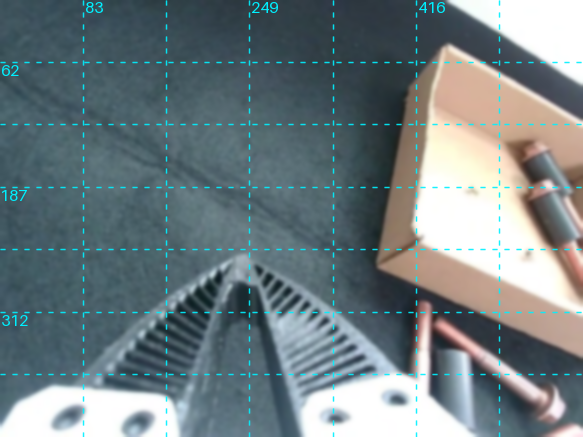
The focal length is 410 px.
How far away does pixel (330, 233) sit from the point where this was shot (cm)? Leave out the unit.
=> 25.2
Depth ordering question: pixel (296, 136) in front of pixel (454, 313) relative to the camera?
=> no
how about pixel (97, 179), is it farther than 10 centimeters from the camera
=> yes
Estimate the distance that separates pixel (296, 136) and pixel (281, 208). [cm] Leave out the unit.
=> 6.0
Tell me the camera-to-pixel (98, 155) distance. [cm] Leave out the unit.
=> 23.0
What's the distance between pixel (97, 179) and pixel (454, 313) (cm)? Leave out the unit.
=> 21.5
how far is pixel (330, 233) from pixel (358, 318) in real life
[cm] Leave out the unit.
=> 5.2
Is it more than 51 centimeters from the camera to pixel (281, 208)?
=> no
